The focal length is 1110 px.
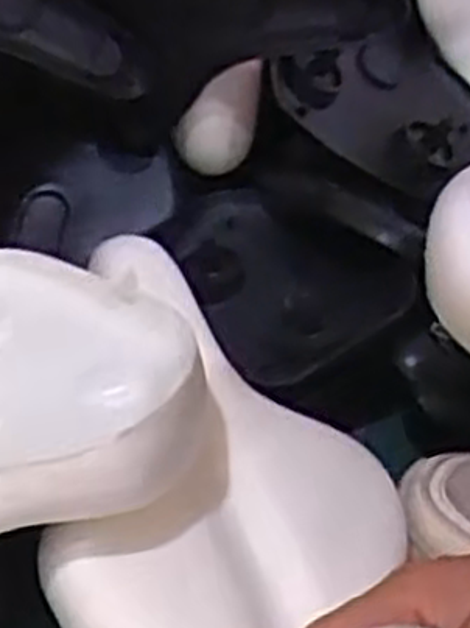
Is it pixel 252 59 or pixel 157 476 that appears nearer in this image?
pixel 157 476

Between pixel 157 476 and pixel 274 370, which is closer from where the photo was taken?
pixel 157 476

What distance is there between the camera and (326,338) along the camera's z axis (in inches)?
25.47

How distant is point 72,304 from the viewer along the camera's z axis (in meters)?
0.59

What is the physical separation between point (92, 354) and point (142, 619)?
13.2 centimetres

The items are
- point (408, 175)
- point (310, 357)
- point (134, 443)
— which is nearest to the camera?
point (134, 443)

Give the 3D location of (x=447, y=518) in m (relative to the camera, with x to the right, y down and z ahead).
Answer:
(0.112, 0.107, 0.601)

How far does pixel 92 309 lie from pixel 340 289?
0.508ft

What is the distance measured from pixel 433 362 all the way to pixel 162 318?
163 mm

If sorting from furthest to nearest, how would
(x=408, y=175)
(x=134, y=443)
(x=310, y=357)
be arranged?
1. (x=408, y=175)
2. (x=310, y=357)
3. (x=134, y=443)

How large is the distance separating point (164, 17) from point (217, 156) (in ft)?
0.33

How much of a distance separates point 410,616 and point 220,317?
0.31 m

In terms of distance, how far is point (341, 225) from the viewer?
68.7 cm

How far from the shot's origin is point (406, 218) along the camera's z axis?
673mm

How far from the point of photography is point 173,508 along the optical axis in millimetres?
551

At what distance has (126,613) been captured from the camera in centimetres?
53.0

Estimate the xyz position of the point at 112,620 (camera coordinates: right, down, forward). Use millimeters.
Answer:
(-58, 145, 534)

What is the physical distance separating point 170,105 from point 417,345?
0.23 m

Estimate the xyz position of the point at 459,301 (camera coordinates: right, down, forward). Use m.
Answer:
(0.120, -0.007, 0.603)

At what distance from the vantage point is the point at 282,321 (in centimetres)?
66.9

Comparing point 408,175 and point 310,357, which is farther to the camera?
point 408,175

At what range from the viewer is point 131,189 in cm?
73.3

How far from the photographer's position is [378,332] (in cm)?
63.4
